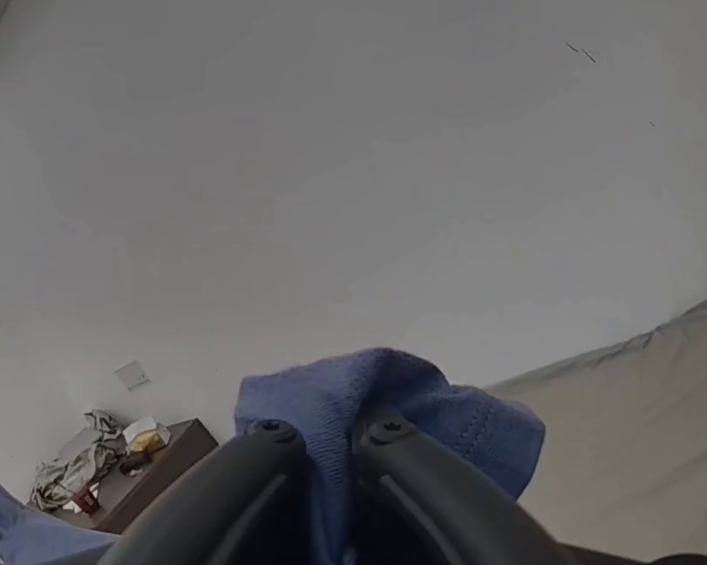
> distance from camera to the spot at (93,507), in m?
1.39 m
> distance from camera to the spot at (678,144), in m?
0.87 m
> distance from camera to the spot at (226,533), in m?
0.07 m
